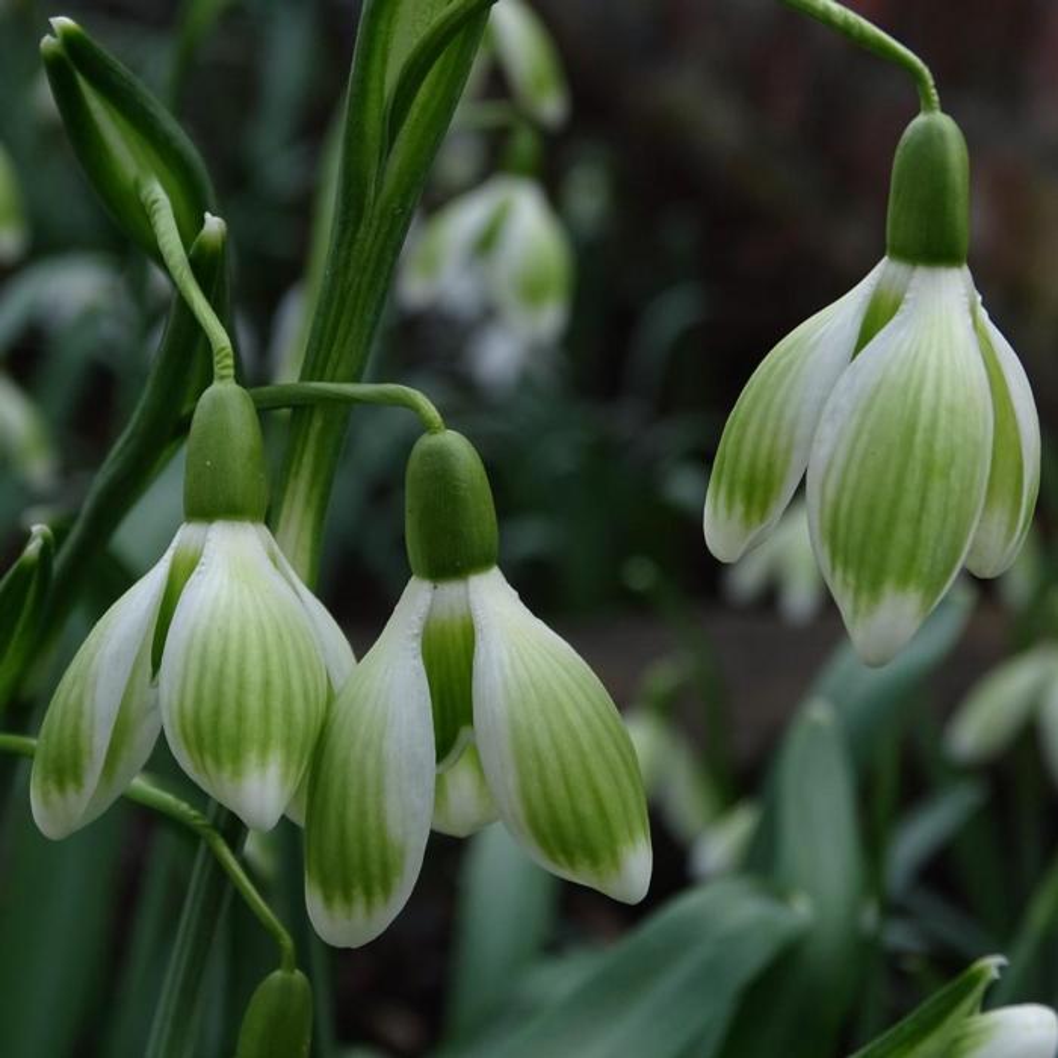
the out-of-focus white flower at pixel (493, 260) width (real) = 0.022 m
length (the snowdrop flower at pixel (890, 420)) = 0.032 m
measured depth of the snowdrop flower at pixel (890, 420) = 0.175 m
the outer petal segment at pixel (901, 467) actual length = 0.023 m
